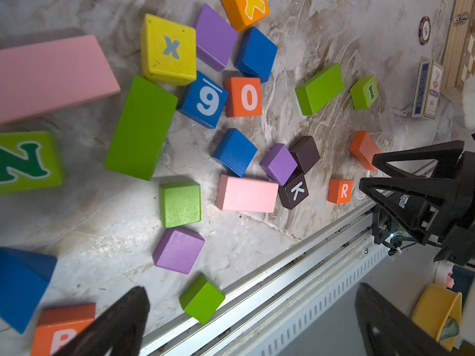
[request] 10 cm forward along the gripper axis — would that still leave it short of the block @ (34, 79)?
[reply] no
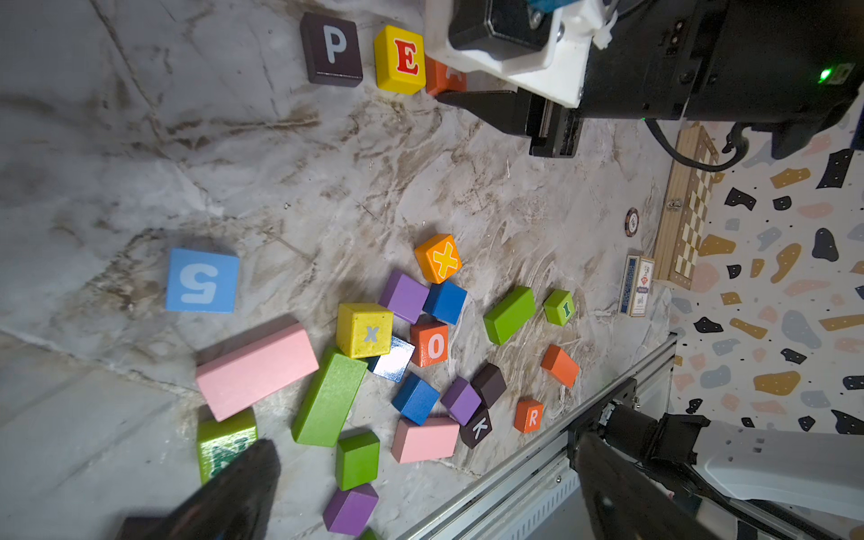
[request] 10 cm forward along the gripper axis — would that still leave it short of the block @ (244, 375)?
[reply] no
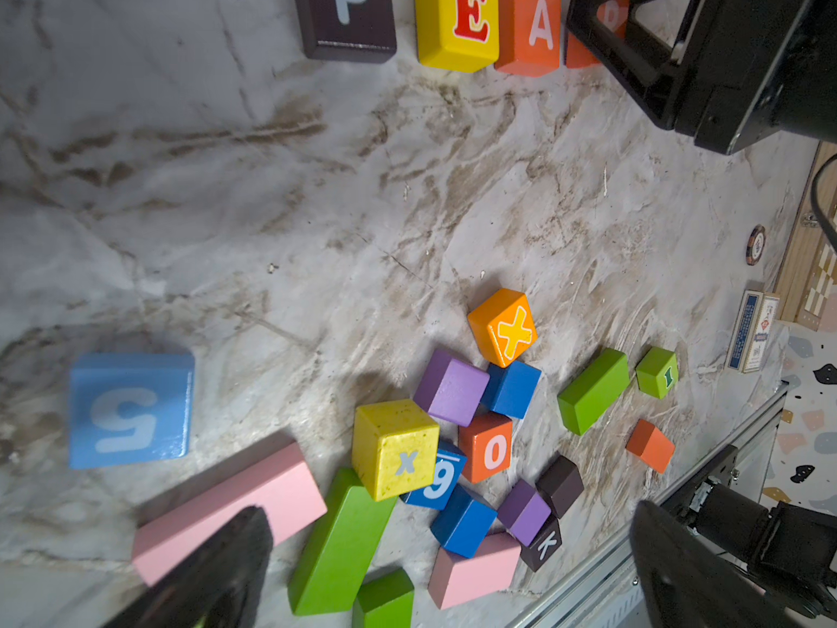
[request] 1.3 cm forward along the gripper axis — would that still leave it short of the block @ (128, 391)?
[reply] yes
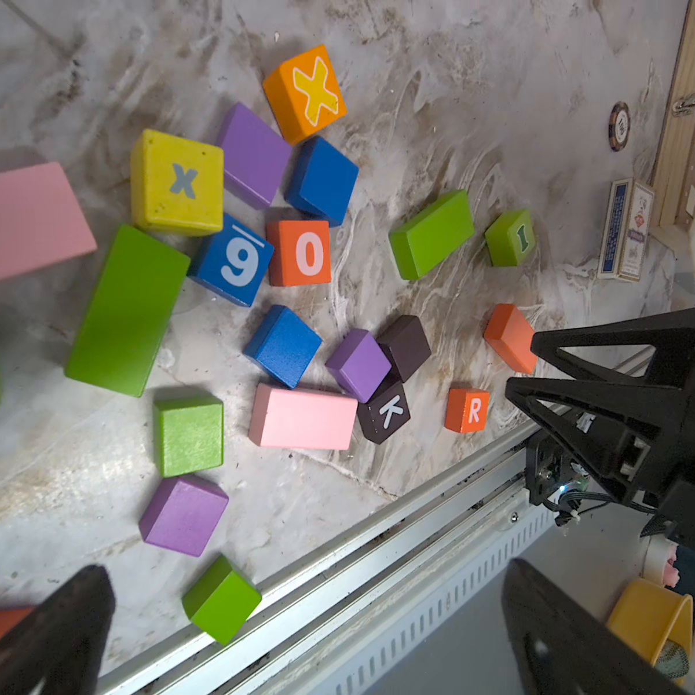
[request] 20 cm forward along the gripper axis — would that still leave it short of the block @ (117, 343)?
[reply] no
